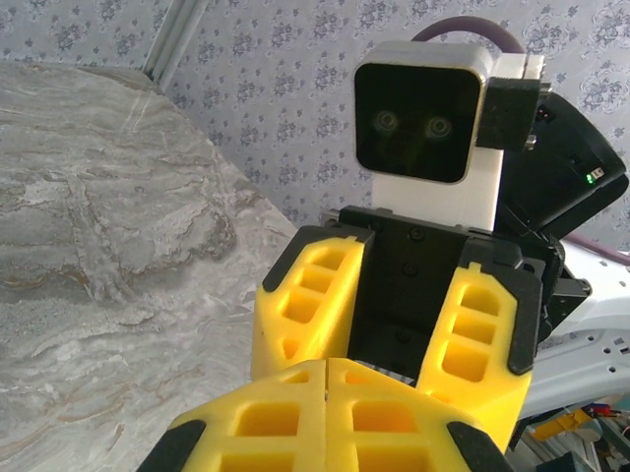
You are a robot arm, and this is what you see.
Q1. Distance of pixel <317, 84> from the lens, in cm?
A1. 71.6

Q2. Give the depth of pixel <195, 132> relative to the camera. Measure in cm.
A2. 74.2

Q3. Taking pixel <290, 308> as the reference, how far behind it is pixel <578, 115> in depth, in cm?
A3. 5.9

